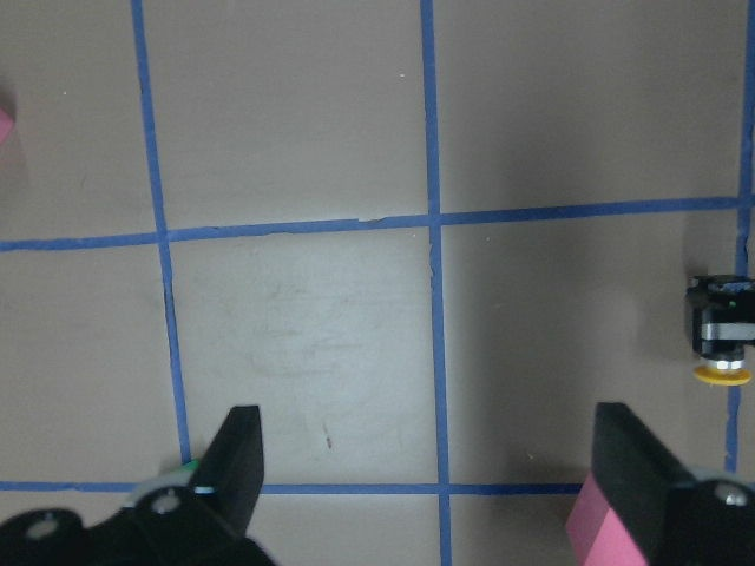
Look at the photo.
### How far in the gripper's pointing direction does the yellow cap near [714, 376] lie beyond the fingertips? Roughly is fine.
25 centimetres

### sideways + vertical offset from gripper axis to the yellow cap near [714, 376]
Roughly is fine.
right 23 centimetres, down 9 centimetres

